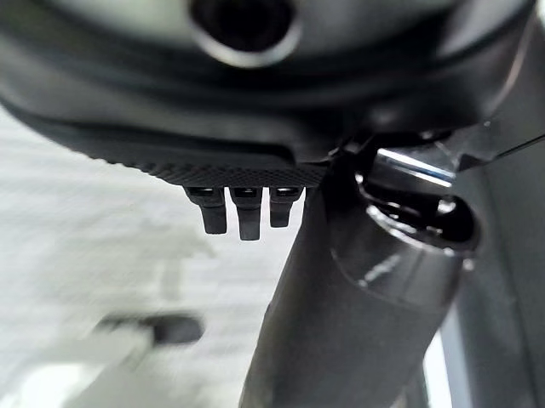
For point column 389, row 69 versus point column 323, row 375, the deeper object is point column 323, row 375.
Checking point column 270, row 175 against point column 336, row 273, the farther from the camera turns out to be point column 270, row 175.
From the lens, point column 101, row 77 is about 4.7 cm away.
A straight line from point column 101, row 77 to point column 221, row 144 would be 2.4 cm long.
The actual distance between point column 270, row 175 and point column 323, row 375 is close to 6.2 cm.
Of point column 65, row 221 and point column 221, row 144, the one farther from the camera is point column 65, row 221.
